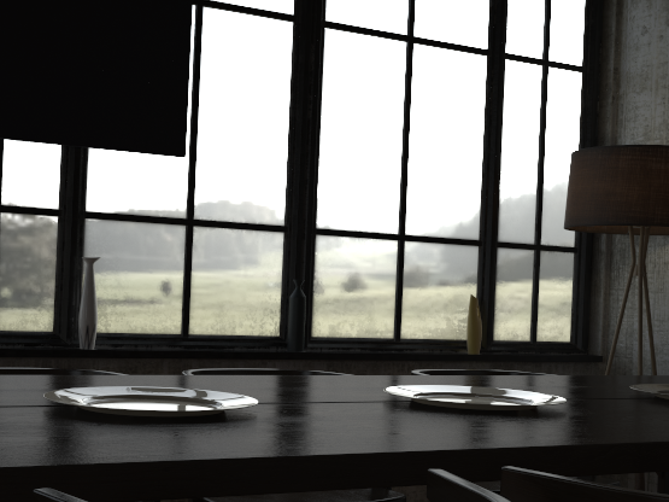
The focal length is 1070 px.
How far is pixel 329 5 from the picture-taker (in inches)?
212

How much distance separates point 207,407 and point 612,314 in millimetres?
3957

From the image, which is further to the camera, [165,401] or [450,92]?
[450,92]

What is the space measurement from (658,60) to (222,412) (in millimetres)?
4192

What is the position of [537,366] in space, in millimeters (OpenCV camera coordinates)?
(1114, 636, 5917)

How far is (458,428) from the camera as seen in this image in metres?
2.50

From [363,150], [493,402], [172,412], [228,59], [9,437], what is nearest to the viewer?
[9,437]

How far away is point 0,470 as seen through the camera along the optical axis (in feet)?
5.61

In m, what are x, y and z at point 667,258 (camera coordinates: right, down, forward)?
(1.79, 0.04, 5.82)

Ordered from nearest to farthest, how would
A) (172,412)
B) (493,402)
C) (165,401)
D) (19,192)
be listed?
(172,412) → (165,401) → (493,402) → (19,192)

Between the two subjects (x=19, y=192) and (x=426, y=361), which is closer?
(x=19, y=192)

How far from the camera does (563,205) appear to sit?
6.15m

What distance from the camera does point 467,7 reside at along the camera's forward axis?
5822 millimetres

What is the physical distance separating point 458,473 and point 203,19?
339 centimetres

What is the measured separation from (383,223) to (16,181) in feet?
6.21

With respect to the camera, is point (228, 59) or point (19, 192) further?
point (228, 59)

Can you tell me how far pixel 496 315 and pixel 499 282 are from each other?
180mm

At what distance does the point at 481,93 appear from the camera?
5.87 meters

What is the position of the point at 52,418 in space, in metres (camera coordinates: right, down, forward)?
(-0.63, 0.37, 2.34)

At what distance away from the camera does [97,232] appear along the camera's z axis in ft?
15.7

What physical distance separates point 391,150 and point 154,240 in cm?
138

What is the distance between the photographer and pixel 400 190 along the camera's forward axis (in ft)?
18.4

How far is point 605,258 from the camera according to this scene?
6.17 meters
